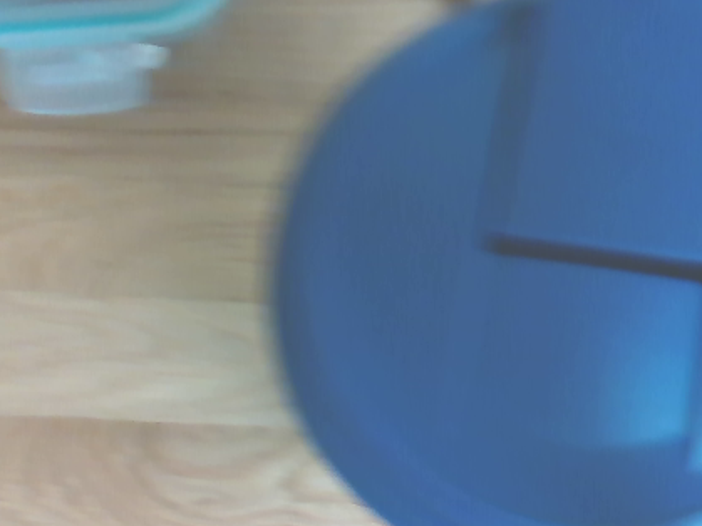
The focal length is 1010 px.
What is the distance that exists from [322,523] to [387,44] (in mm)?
206

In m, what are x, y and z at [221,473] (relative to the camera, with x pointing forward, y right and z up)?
(0.399, -0.051, -0.083)

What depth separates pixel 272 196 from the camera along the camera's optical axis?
429 mm

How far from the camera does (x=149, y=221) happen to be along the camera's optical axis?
425 millimetres

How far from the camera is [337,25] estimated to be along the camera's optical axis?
17.64 inches

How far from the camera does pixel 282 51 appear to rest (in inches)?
17.52

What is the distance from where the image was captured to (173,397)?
0.41 m

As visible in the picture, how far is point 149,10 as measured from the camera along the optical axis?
14.94 inches

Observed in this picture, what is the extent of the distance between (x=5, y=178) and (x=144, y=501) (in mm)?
147

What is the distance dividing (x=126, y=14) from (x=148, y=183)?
0.08 metres

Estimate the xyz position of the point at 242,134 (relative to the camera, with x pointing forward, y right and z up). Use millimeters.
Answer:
(435, -46, 55)

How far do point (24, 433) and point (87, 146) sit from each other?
12.1cm

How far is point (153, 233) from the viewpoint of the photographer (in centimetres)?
42.4

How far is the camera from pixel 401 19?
1.475 ft

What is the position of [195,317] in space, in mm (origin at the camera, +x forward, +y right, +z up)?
(415, -64, -22)

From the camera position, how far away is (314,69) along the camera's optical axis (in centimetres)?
44.3

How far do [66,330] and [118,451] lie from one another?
54 millimetres

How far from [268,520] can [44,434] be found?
0.10 metres
